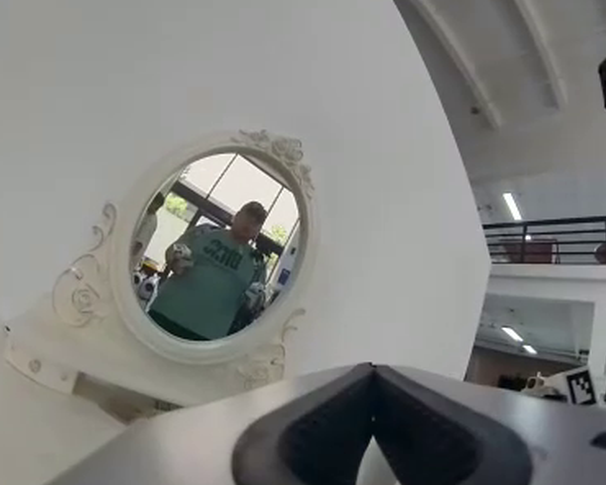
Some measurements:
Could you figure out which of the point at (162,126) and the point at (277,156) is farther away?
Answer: The point at (277,156)
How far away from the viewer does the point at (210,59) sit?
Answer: Roughly 26.3 inches
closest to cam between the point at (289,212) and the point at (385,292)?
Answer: The point at (289,212)
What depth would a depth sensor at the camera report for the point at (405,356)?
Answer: Roughly 41.2 inches
